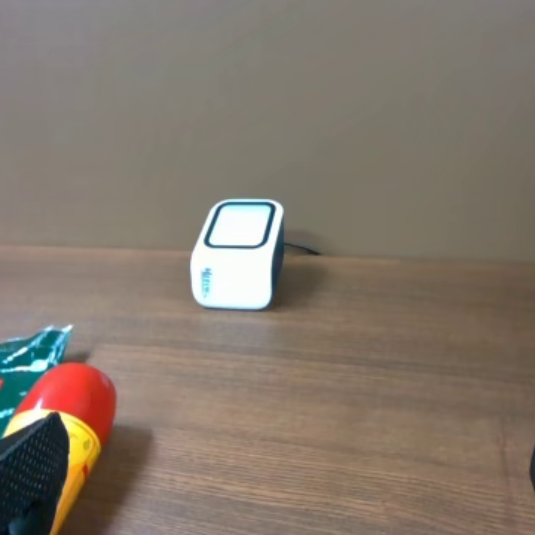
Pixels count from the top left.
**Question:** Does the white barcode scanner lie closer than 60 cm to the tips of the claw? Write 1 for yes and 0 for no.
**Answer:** 1

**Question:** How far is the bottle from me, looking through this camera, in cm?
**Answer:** 31.9 cm.

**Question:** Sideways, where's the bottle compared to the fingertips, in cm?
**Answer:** Left by 15.1 cm.

